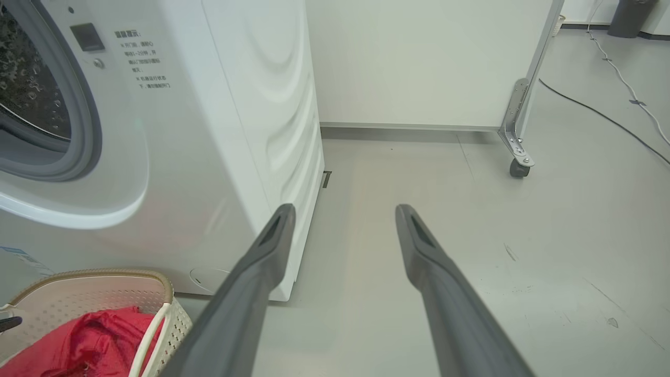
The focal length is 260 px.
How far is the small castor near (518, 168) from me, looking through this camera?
Around 70.9 cm.

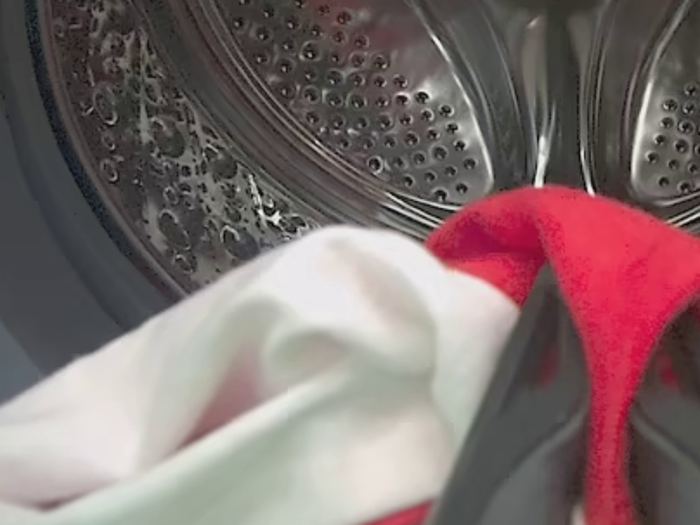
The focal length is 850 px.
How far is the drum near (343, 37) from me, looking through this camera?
Around 55.9 cm.

